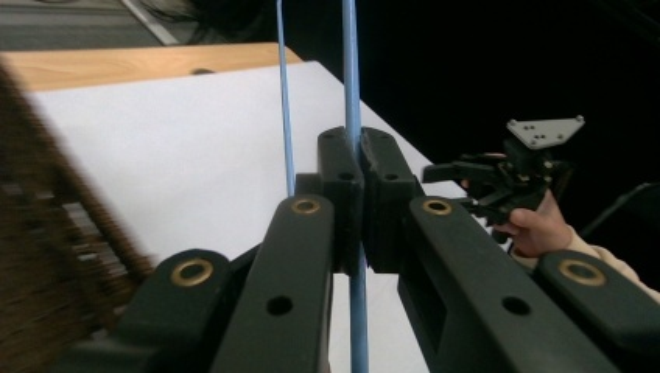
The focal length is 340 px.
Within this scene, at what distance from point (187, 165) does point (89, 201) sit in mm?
189

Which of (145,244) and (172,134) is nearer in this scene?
(145,244)

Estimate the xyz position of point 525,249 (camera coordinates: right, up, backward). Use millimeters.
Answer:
(236, -76, -405)

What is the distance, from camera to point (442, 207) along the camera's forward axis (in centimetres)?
7.9

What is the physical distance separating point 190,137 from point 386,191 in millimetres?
368

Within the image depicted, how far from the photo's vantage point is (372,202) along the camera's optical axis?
0.296ft

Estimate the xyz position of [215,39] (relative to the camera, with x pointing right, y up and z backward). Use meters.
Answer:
(-0.637, 0.820, -1.870)

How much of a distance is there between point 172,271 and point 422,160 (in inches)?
23.14

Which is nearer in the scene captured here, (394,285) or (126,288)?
(126,288)

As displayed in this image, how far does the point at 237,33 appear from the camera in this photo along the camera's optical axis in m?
1.774

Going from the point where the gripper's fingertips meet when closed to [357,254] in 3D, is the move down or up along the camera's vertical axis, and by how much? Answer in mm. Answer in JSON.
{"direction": "down", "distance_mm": 23}

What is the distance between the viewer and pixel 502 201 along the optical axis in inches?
14.52

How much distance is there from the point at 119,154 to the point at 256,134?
0.169 m

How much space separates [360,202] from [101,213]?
0.163 meters

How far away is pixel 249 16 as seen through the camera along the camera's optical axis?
65.39 inches

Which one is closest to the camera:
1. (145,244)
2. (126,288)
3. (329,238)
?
(329,238)

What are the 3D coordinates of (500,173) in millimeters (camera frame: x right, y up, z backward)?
(204, 16, -403)

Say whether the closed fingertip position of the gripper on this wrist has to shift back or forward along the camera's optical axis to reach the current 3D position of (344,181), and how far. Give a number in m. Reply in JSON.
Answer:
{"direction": "back", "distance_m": 0.021}

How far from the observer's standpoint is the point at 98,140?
342 mm

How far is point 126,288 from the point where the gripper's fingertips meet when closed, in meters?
0.156

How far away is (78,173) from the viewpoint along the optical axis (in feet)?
0.636

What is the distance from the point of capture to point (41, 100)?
343 mm

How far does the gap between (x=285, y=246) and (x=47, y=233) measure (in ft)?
0.897

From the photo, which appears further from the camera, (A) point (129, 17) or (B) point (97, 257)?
(A) point (129, 17)

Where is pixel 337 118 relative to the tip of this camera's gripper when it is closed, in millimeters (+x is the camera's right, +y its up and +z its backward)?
(7, 112, -473)

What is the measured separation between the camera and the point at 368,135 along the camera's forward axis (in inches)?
4.48

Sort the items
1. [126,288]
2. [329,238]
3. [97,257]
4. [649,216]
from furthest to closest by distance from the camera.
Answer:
[649,216]
[97,257]
[126,288]
[329,238]
